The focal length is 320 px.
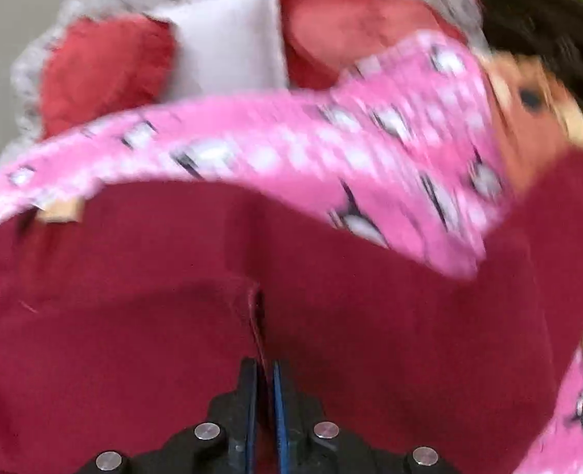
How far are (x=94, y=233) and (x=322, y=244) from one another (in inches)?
5.92

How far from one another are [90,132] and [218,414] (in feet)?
1.291

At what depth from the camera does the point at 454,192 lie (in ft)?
0.907

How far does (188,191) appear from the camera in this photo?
7.65 inches

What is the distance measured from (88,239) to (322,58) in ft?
1.976

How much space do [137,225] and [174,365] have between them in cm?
9.4

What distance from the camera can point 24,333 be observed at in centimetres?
16.0

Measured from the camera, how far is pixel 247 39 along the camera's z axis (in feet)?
1.824

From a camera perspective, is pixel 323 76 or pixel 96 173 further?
pixel 323 76

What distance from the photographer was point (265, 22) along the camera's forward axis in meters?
0.566

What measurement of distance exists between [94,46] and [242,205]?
609mm

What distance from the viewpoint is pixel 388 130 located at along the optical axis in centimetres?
31.1

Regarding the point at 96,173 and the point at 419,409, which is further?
the point at 96,173

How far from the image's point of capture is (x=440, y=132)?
0.307 meters

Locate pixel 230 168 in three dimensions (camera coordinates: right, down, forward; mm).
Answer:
(-40, -48, 210)

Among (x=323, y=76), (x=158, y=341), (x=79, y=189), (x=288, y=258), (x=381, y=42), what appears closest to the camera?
(x=158, y=341)

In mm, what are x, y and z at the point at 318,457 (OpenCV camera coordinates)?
(8, 53, 64)

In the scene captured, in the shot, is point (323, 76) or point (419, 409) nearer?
point (419, 409)

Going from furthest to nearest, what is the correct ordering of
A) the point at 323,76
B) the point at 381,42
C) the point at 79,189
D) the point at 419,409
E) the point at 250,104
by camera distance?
the point at 323,76, the point at 381,42, the point at 250,104, the point at 79,189, the point at 419,409

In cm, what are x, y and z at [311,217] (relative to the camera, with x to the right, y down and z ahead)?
(1.2, -1.2, 18.6)

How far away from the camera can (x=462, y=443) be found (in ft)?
0.353

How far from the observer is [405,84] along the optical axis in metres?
0.321

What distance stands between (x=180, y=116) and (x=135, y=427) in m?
0.278
